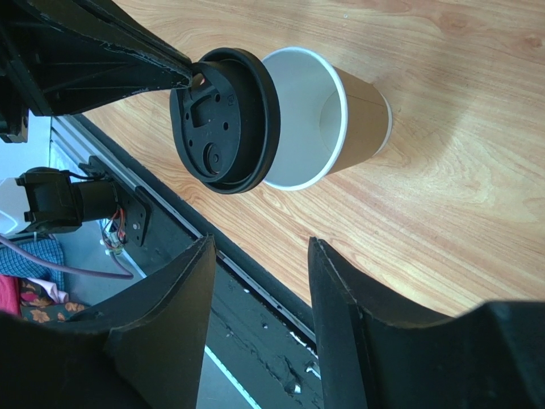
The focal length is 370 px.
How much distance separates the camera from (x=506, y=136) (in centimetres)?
23.4

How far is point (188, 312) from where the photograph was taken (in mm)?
98

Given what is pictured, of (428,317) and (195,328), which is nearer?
(428,317)

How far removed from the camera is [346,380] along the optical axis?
3.11 inches

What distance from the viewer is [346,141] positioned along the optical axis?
0.699 feet

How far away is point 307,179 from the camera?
23.4 centimetres

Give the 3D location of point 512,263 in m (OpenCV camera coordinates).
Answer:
(0.157, 0.039, 0.242)

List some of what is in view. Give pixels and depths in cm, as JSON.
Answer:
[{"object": "open white-and-brown paper cup", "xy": [359, 115], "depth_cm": 22.3}]

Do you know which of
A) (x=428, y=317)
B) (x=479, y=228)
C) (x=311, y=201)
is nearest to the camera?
(x=428, y=317)

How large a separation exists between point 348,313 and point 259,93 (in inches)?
5.96

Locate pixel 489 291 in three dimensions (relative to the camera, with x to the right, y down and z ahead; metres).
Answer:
(0.148, 0.059, 0.253)

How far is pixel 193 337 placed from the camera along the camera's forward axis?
0.106 metres

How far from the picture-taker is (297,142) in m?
0.292

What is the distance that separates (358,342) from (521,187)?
0.718ft

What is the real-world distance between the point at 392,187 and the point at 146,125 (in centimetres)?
36.6

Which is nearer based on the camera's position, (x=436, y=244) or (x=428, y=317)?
(x=428, y=317)

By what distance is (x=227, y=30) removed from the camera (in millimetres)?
383

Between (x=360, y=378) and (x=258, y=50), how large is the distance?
0.346 m
